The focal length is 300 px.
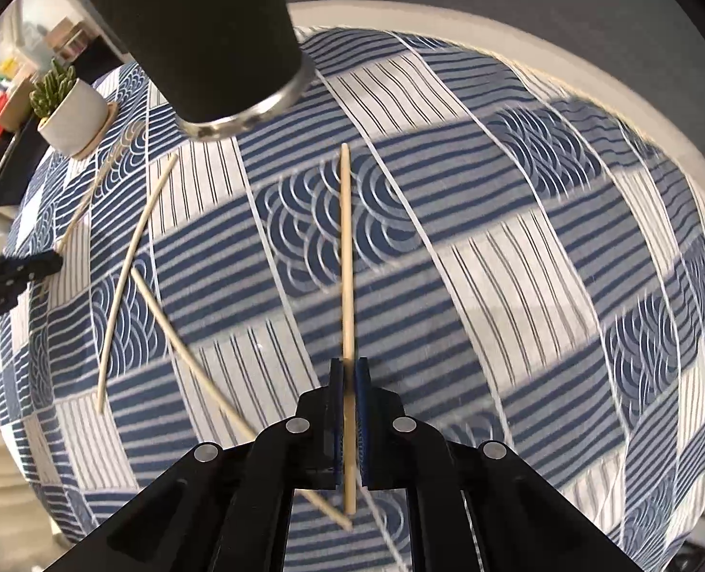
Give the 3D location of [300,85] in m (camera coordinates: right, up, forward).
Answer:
(-0.035, 0.140, 0.168)

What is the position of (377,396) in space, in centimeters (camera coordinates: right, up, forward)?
(0.9, -3.8, 9.6)

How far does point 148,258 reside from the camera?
0.151 metres

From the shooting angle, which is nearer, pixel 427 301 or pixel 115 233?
pixel 427 301

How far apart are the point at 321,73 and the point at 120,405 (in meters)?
0.265

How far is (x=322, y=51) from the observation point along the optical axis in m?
0.182

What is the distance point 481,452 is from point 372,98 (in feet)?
0.626

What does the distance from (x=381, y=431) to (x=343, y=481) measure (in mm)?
61

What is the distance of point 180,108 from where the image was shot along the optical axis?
15.0 cm

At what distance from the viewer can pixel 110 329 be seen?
0.460ft

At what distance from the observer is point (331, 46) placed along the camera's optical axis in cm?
18.2

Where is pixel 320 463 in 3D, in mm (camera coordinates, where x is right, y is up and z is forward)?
(-8, -46, 66)

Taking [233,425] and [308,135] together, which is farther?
[308,135]

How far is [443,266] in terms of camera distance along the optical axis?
13.4 cm

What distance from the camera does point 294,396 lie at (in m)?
0.126

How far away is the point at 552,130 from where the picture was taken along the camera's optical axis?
0.146 metres

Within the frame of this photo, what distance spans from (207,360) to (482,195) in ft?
0.542

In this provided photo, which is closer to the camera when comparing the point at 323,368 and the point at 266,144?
the point at 323,368

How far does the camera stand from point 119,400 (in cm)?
13.1

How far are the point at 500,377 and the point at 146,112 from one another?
33.7 centimetres

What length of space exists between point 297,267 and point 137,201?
0.138 meters
